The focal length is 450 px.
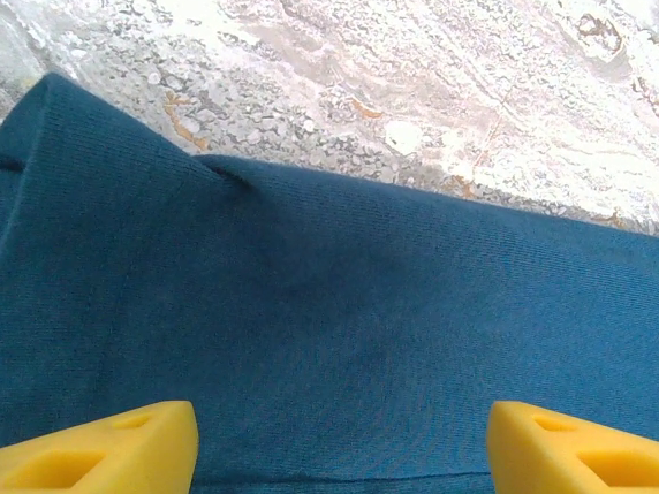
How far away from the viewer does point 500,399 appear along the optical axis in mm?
134

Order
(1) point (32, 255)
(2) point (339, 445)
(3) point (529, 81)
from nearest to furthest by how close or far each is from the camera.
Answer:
(1) point (32, 255) < (2) point (339, 445) < (3) point (529, 81)

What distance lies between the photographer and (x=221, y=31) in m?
0.122

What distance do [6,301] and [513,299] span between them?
13.0 cm

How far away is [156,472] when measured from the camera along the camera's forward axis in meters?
0.076

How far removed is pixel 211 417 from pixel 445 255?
0.075 m

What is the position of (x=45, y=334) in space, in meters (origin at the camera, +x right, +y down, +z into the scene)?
(-0.062, 0.019, 0.098)

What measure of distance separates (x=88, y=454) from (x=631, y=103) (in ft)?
0.665

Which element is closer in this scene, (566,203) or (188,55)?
(188,55)

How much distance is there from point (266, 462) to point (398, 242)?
6.6cm

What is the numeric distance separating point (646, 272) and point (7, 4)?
0.202 meters

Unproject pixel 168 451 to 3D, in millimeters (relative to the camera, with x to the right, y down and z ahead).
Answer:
(-29, 37, 80)

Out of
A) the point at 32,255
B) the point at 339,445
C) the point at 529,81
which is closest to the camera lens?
the point at 32,255

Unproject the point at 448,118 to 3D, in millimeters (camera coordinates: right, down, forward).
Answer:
(38, -41, 143)

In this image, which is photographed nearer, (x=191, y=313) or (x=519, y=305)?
(x=191, y=313)

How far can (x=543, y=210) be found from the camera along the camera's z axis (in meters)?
0.154

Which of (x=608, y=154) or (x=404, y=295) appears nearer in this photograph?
(x=404, y=295)

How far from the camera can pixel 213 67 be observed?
0.397ft

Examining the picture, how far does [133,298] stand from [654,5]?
215 millimetres

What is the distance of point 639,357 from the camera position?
151mm

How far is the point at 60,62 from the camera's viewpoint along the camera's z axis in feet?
0.359

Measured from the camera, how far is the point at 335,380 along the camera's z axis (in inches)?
4.70

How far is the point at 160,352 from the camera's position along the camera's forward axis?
0.107m
